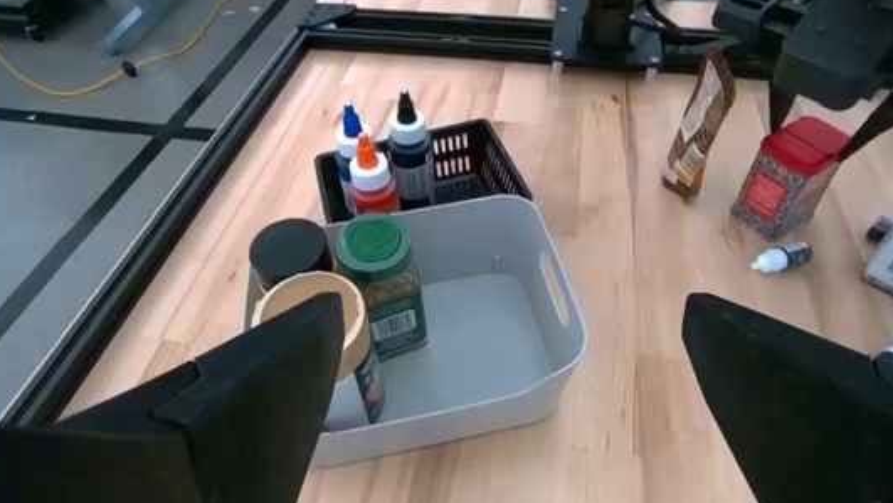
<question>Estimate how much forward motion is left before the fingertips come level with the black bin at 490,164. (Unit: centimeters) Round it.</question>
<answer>That'd be 38 centimeters.</answer>
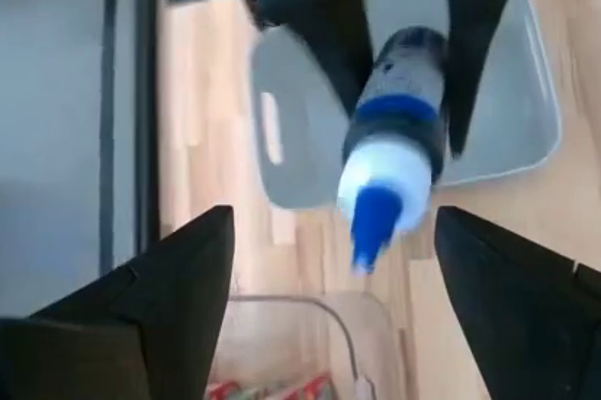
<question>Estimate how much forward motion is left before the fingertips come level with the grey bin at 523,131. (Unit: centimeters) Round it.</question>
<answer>That'd be 22 centimeters.</answer>
